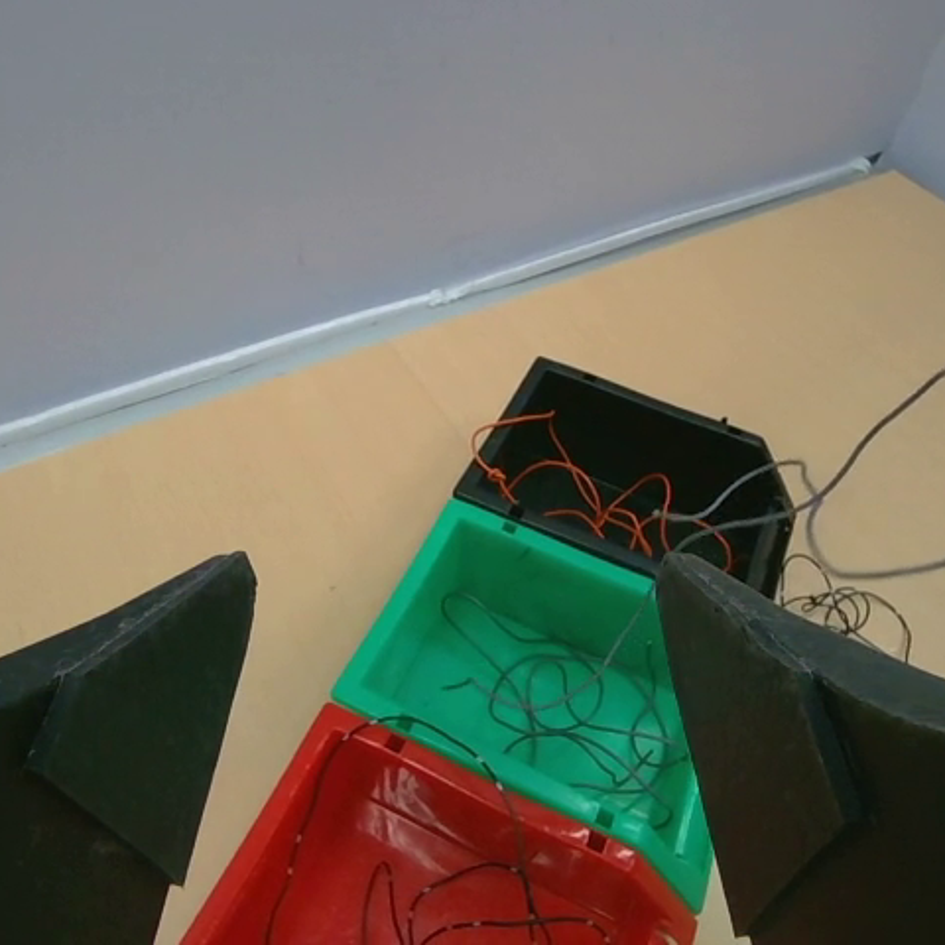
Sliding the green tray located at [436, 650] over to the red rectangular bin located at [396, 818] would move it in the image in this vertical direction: down.
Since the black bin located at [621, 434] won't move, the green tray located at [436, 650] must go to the right in the image to meet it.
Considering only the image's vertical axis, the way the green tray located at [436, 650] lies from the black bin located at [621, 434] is down.
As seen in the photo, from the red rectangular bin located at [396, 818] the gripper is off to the right.
